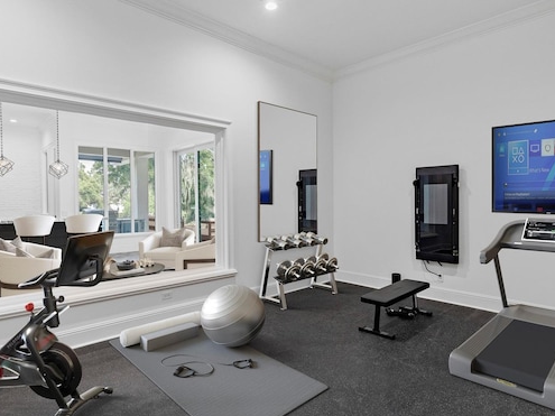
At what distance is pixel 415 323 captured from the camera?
11.9ft

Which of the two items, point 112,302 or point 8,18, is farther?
point 112,302

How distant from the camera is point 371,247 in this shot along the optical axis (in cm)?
503

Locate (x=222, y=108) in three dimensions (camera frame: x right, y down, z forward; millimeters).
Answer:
(-620, -1118, 4016)

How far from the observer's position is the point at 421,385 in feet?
7.97

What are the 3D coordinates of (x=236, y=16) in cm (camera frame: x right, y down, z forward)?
(-44, -201, 377)

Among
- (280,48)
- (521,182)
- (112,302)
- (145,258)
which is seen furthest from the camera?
(145,258)

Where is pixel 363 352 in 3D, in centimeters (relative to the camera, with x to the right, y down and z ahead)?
(70, 118, 293)

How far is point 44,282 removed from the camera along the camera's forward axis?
2032 millimetres

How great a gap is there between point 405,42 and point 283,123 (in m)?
1.77

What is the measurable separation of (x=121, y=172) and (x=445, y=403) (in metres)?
8.12

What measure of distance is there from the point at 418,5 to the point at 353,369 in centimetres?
345

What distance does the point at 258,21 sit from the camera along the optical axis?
3899 mm

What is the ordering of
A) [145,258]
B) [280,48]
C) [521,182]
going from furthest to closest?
[145,258] > [280,48] > [521,182]

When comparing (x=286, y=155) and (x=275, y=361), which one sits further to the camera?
(x=286, y=155)

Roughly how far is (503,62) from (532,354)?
2999 millimetres

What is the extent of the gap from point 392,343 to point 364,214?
2265 millimetres

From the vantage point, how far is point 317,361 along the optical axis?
276cm

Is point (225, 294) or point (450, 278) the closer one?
point (225, 294)

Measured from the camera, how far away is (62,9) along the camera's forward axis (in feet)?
9.51

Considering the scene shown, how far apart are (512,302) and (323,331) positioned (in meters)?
2.12

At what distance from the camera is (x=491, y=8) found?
3.73 meters

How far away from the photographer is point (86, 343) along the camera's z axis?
300cm
